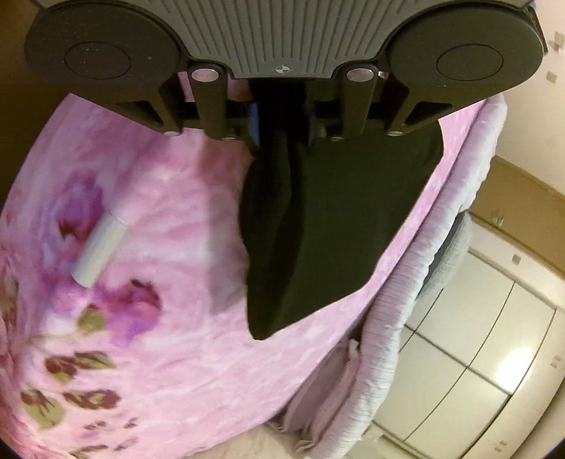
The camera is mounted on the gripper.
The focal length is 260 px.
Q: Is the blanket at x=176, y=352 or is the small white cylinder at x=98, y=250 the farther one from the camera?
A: blanket
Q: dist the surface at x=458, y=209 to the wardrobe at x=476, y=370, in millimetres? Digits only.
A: 1415
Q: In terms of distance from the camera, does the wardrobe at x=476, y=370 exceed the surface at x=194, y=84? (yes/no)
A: Yes.
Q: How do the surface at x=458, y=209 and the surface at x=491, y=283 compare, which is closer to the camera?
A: surface at x=458, y=209
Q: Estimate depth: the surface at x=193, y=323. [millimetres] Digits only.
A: 216
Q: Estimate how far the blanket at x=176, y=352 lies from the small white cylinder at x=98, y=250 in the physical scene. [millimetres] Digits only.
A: 148
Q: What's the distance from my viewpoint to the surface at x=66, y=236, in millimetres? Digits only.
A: 128
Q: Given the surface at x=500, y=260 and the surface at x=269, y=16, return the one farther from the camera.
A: surface at x=500, y=260
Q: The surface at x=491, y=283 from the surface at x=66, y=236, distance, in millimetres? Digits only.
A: 2233
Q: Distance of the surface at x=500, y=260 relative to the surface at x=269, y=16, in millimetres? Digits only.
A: 2226
